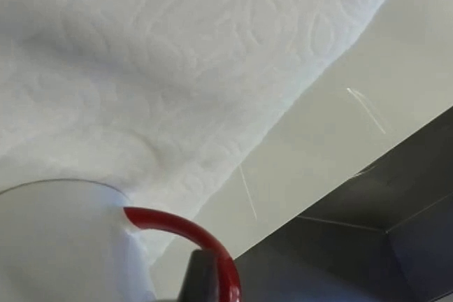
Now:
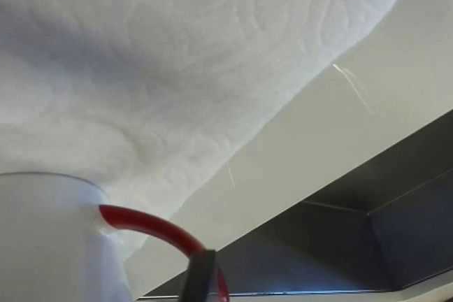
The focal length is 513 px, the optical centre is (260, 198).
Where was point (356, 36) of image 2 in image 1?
[344, 46]
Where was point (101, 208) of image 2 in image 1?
[125, 210]
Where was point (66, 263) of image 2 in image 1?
[97, 255]
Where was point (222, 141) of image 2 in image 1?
[232, 147]
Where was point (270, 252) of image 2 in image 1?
[290, 270]
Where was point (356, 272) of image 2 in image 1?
[376, 289]
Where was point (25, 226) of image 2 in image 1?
[61, 225]
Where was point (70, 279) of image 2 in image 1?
[100, 269]
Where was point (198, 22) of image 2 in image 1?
[205, 38]
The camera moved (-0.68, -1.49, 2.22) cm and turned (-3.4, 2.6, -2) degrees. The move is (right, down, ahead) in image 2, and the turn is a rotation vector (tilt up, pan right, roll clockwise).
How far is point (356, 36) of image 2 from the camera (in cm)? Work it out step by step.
Same point in image 1: (344, 46)
Lens distortion: small
Without the rotation = (344, 46) rotated by (3.4, -2.6, 2) degrees = (327, 16)
Parallax in x = 327 − 356 = -29 px
Pixels from centre = 327 − 260 = 67 px
Depth = (focal length × move right − pixels from centre × move ahead) / parallax = (513 × (-0.68) − 67 × 2.22) / (-29) = (-348.84 − 148.74) / (-29) = -497.58 / (-29) = 17.2 cm
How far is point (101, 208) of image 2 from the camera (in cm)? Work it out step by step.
Same point in image 1: (125, 210)
Lens distortion: small
Without the rotation = (125, 210) rotated by (3.4, -2.6, 2) degrees = (100, 174)
Parallax in y = 174 − 208 = -34 px
Pixels from centre = 174 − 198 = -24 px
Depth = (focal length × move down − pixels from centre × move ahead) / parallax = (513 × (-1.49) − (-24) × 2.22) / (-34) = (-764.37 − (-53.28)) / (-34) = -711.09 / (-34) = 20.9 cm
